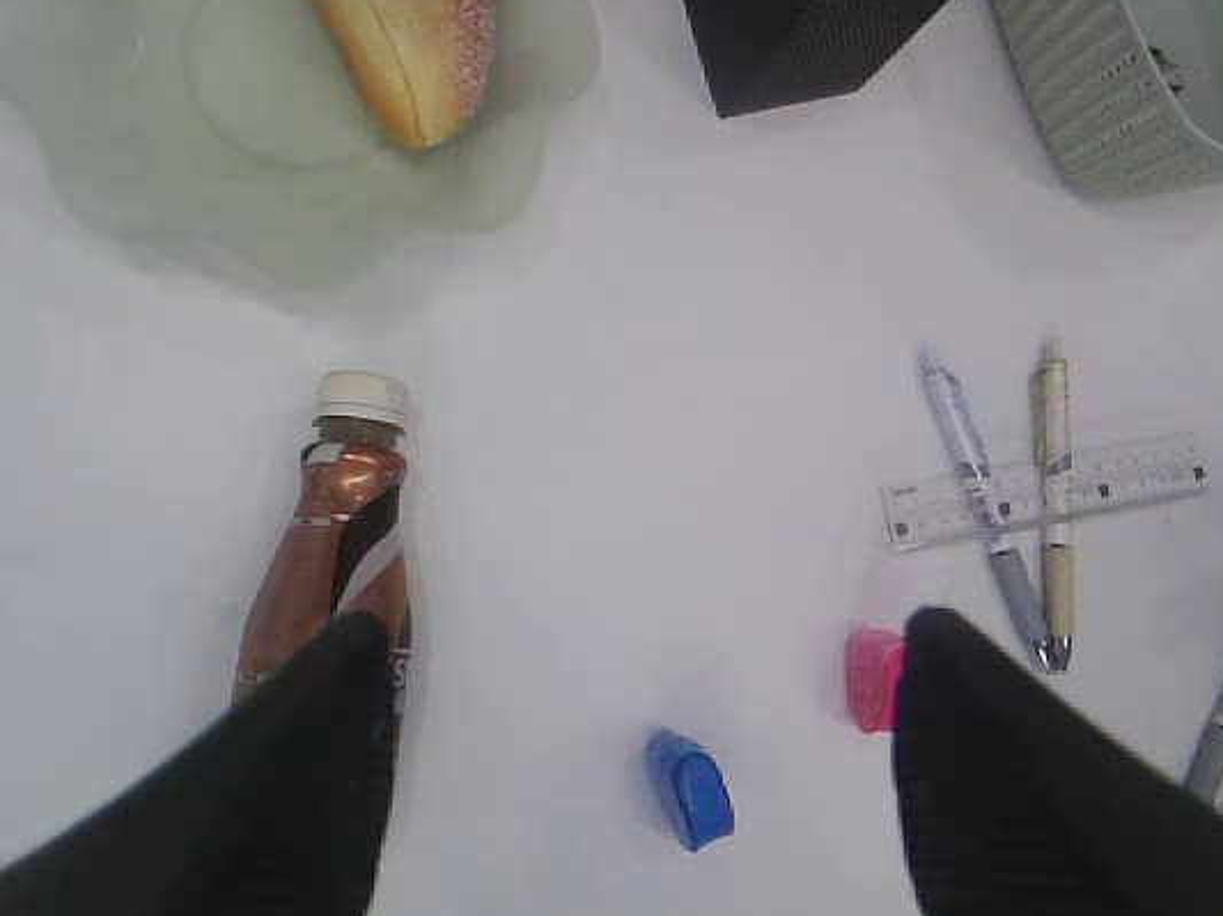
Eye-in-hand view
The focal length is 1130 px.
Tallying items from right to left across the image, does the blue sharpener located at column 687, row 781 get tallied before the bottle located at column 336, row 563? yes
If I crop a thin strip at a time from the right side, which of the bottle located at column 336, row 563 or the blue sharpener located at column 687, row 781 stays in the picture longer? the bottle
